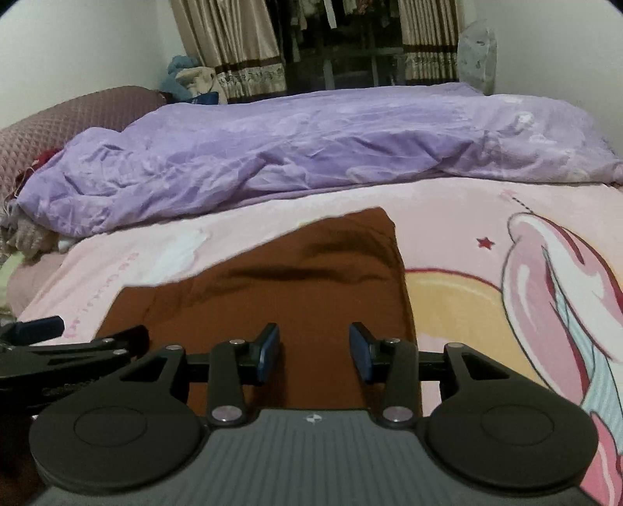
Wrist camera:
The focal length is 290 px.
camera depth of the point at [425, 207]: 42 centimeters
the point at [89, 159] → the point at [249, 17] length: 190 centimeters
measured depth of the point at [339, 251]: 23 centimeters
